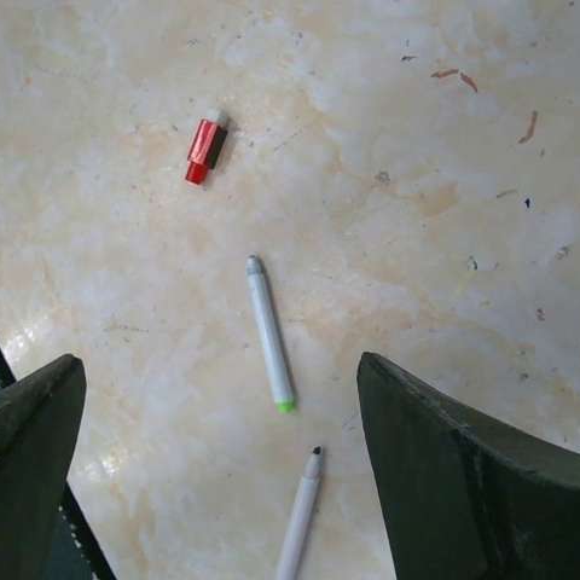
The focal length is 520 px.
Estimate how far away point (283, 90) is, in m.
0.276
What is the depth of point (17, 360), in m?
0.353
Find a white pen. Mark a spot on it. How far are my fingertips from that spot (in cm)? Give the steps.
Where the fingertips would meet: at (221, 366), depth ≈ 14.9 cm
White pen: at (255, 268), depth ≈ 27.6 cm
Forward = object depth - fingertip depth = 27.6 - 14.9 = 12.7 cm
Right of the fingertips ≈ 1.4 cm
Down from the fingertips ≈ -3.4 cm
Straight-line distance = sqrt(forward^2 + right^2 + down^2) = sqrt(12.7^2 + 1.4^2 + (-3.4)^2) = 13.2 cm
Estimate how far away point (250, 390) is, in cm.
28.2
